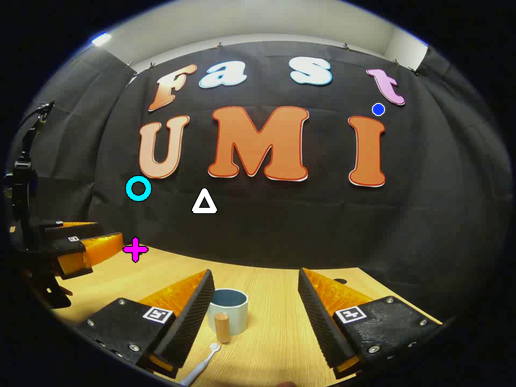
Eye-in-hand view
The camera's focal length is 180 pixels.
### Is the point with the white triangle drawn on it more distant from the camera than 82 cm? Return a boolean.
false

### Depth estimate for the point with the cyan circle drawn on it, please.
69.5 cm

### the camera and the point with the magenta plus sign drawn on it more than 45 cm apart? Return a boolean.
true

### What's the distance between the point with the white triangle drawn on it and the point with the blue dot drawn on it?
85.0 cm

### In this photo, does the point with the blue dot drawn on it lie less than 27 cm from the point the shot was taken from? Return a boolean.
false

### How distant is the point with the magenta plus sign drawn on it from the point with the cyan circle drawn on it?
33.5 cm

